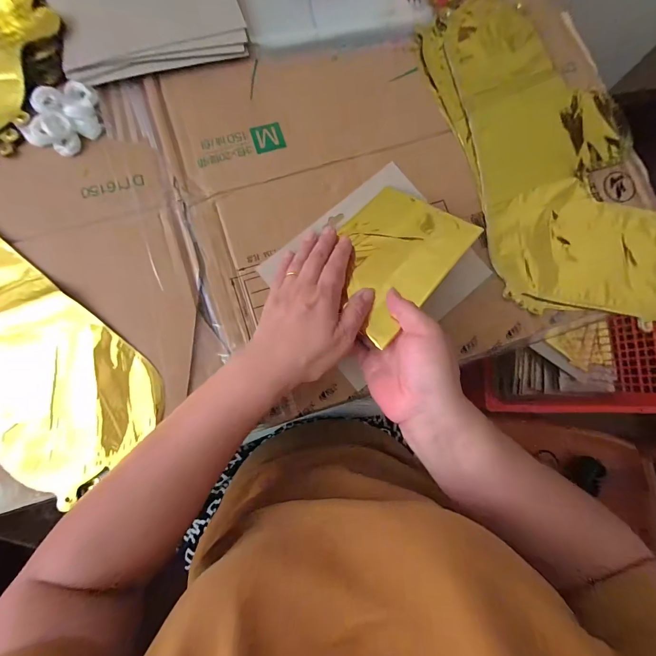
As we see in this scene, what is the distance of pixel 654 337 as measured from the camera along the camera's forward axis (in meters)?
0.624

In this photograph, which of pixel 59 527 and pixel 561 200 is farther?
pixel 561 200

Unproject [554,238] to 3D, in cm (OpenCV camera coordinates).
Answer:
(24.9, -9.8, 35.6)

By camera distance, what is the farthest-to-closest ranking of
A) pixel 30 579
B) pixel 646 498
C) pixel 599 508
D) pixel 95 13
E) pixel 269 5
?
pixel 646 498 → pixel 269 5 → pixel 95 13 → pixel 599 508 → pixel 30 579

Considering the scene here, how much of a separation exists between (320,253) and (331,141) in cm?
14.6

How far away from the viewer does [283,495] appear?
0.338 metres

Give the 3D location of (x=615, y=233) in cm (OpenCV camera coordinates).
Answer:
(31.7, -10.4, 35.8)

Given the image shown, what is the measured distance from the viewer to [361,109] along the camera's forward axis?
37.3cm

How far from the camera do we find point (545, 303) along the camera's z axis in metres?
0.349

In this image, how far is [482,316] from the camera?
0.343m

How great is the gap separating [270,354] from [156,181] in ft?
0.793

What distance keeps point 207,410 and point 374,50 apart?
44.4cm

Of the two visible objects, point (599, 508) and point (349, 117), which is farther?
point (349, 117)

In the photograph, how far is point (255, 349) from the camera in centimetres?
26.5

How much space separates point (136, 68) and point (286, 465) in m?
0.485

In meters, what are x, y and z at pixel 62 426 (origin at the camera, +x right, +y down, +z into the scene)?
(-0.249, 0.092, 0.305)

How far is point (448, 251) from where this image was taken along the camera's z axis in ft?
0.945

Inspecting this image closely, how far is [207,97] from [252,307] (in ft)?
0.818

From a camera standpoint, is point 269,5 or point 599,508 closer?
point 599,508

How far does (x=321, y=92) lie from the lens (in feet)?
1.230

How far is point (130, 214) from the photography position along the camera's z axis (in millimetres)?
341

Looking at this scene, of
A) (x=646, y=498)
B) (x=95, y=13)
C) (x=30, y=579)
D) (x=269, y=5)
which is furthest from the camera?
(x=646, y=498)

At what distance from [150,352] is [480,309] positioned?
0.340 m
